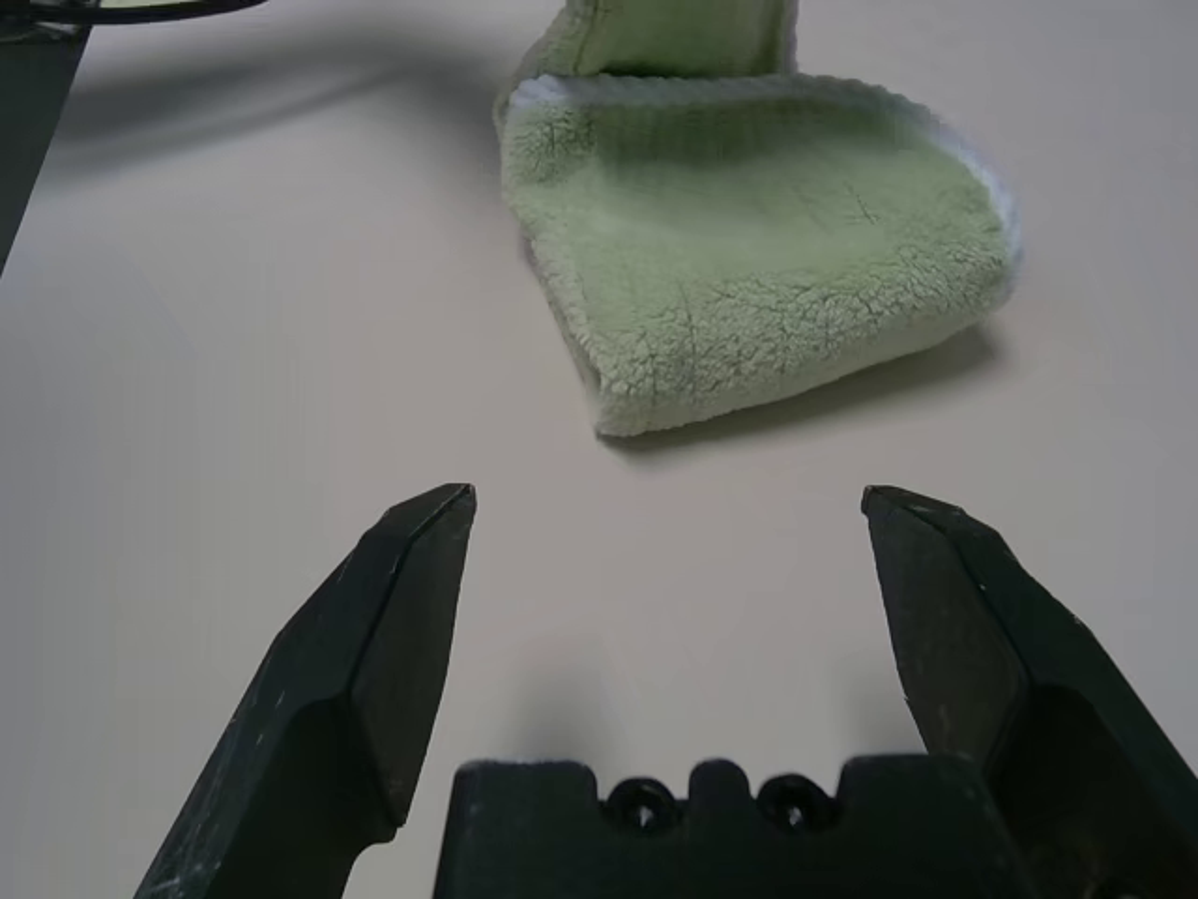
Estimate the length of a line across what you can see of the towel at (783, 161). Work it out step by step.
True size ≈ 13.9 cm
Opposite edges: (532, 251), (927, 111)
Size in pixels = √((927 − 532)² + (251 − 111)²) = 419 px
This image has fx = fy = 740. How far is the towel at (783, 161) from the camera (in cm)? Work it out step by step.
Distance from the camera = focal length × true size ÷ size in pixels = 740 × 13.9 ÷ 419 = 24.5 cm
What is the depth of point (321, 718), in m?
0.076
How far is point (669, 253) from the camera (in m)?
0.215
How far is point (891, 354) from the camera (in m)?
0.220
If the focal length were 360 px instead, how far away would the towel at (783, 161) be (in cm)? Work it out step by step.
Distance from the camera = focal length × true size ÷ size in pixels = 360 × 13.9 ÷ 419 = 11.9 cm
